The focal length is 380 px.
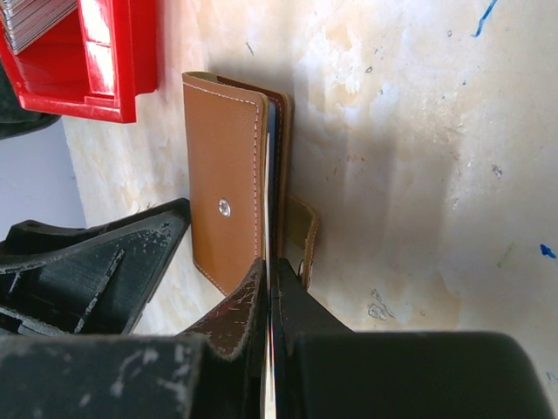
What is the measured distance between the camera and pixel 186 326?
1.107 ft

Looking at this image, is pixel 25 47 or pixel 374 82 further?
pixel 25 47

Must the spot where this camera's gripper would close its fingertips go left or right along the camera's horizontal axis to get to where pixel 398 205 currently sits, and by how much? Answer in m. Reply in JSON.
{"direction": "right", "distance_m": 0.040}

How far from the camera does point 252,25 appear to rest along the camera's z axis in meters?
0.157

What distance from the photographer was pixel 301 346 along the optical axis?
3.8cm

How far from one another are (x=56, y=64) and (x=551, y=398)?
1.069ft

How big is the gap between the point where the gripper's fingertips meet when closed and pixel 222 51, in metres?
0.105

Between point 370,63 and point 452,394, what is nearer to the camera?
point 452,394

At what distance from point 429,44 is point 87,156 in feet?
1.702

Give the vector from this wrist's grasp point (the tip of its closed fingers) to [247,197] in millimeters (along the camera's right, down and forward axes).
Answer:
(-11, -26, 3)

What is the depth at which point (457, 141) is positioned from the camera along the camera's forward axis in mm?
98

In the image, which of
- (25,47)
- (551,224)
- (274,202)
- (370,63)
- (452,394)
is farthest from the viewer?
(25,47)

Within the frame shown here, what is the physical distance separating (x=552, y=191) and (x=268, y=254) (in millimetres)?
96

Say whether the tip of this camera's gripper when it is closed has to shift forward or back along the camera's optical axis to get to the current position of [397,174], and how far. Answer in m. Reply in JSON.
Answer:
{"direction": "back", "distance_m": 0.033}

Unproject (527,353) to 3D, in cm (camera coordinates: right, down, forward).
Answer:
(6.5, 3.7, 9.6)

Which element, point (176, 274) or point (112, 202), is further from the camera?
point (112, 202)

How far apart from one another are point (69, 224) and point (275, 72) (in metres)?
0.669

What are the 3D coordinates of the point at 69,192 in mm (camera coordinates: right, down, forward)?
(-378, -31, 681)

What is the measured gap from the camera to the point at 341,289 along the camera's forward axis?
0.150 meters

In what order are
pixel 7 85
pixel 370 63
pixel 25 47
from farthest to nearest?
pixel 7 85
pixel 25 47
pixel 370 63

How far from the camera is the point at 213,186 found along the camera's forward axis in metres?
0.174

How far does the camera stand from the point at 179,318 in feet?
1.141

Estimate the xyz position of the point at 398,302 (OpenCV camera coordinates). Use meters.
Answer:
(0.041, 0.032, 0.128)

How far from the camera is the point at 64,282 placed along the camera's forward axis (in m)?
0.200

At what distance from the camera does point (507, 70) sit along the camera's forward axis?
3.34 inches

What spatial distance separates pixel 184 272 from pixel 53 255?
12.0 centimetres

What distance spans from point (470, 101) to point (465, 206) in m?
0.027
